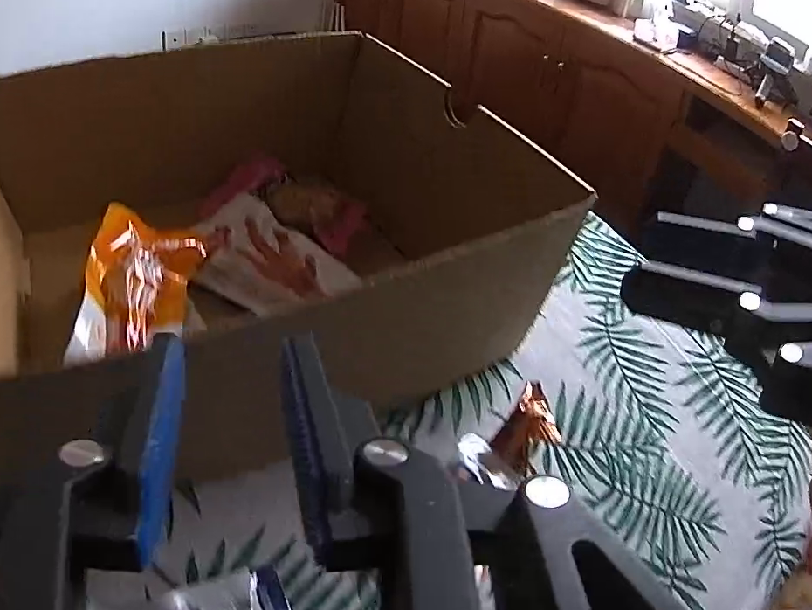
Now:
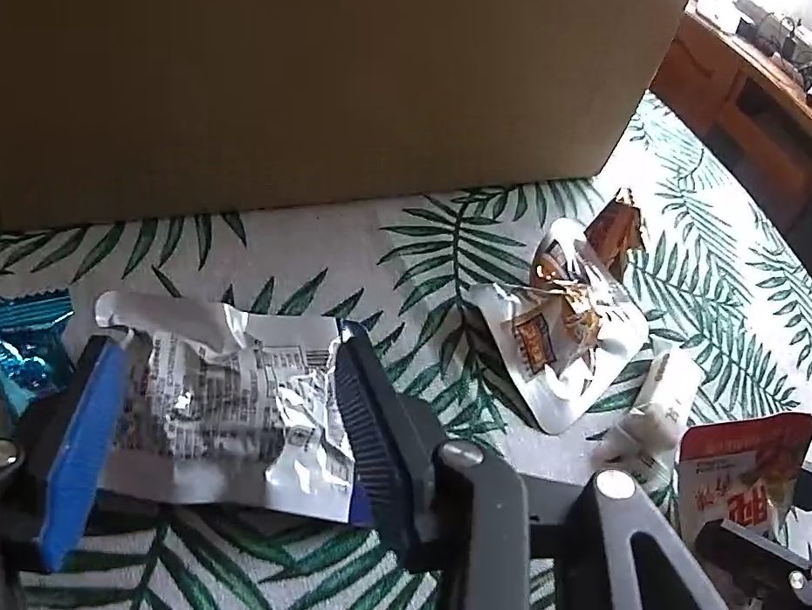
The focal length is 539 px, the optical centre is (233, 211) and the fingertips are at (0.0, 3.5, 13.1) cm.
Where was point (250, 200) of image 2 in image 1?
[198, 478]
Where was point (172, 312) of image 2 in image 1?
out of view
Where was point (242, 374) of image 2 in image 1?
out of view
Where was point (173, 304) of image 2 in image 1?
[136, 606]
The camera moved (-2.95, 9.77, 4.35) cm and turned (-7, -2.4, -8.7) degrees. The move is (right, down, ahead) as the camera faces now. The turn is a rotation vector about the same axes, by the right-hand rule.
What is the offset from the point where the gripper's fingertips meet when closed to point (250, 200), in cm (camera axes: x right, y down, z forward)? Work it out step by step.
In image 1: (198, 478)
Lens distortion: too large to triangulate
Depth by eye ~ 20.2 cm
Right of the camera = (x - centre x) * depth / focal length = (250 - 233) * 20.2 / 539 = 0.6 cm
Down from the camera = (y - centre y) * depth / focal length = (200 - 211) * 20.2 / 539 = -0.4 cm
From the fingertips = (right, down, depth) - fingertips = (0.6, -0.4, 20.2) - (0.0, 3.5, 13.1) = (0.6, -3.9, 7.1) cm
Between the fingers? no
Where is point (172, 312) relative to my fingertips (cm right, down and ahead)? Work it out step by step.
In image 1: out of view, so can't triangulate
Depth by eye ~ 14.6 cm
Right of the camera = (x - centre x) * depth / focal length = (172 - 233) * 14.6 / 539 = -1.7 cm
Down from the camera = (y - centre y) * depth / focal length = (312 - 211) * 14.6 / 539 = 2.7 cm
From the fingertips = (right, down, depth) - fingertips = (-1.7, 2.7, 14.6) - (0.0, 3.5, 13.1) = (-1.7, -0.8, 1.5) cm
Between the fingers? no
